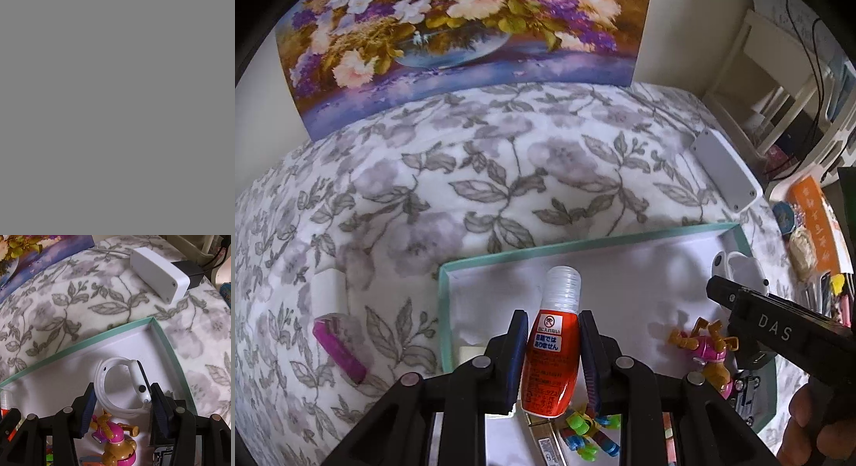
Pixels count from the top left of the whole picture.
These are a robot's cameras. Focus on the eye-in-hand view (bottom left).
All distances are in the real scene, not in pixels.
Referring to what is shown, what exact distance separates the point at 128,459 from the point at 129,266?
0.974 ft

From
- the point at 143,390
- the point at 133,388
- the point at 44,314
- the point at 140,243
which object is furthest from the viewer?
the point at 140,243

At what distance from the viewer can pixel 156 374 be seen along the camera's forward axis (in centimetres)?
15.0

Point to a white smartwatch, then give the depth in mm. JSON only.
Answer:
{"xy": [123, 383], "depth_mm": 153}

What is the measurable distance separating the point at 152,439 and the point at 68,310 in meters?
0.21

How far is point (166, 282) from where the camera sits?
14.7cm

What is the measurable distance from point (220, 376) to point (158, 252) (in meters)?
0.28

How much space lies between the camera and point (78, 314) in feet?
0.63

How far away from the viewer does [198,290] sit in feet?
0.58

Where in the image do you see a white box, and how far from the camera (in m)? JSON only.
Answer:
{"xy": [158, 273], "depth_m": 0.151}

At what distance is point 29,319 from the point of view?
21.2 centimetres

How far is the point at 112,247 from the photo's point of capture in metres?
0.24

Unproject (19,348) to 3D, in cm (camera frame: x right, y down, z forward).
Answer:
(-18.6, -0.5, 19.8)

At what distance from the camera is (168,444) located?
9.2cm

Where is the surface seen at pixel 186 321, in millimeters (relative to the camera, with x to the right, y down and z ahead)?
(104, -43, 165)

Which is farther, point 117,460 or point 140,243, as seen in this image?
point 140,243

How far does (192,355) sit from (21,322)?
0.32m

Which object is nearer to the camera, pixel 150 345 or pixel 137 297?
pixel 150 345

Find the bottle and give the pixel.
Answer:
[5, 403]

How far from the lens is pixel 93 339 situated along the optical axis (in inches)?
5.87
